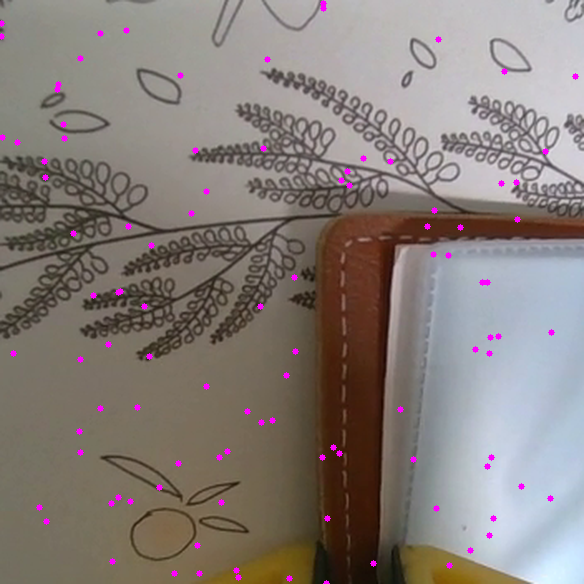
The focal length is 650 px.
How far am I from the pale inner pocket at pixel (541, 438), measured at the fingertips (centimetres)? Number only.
3.5
